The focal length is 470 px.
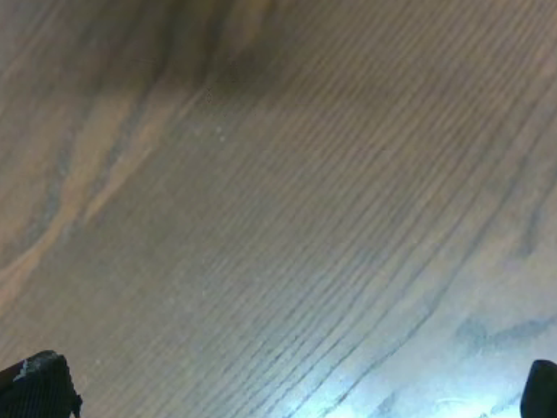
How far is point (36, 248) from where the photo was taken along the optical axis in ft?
0.831

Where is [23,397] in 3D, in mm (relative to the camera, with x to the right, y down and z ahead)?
(-44, 32, 80)

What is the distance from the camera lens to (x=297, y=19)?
242 millimetres

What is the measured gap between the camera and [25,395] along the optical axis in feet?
0.265

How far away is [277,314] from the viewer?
24.7cm

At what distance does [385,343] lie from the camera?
0.801 feet

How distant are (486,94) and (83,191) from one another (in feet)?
0.707

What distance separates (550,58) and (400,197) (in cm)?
10.3

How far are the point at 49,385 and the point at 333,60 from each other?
201 mm

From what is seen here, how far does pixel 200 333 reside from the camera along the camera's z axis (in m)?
0.250

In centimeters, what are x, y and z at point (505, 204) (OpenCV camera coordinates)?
(11.7, -0.2, 23.8)

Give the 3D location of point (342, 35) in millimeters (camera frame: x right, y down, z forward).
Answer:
(33, -88, 241)

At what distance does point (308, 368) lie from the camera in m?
0.247

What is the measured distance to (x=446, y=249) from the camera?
0.790 ft

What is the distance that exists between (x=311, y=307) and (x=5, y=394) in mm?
182

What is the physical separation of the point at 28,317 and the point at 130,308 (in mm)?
57

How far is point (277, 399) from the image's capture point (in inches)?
9.78

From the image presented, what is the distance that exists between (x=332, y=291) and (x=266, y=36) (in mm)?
136
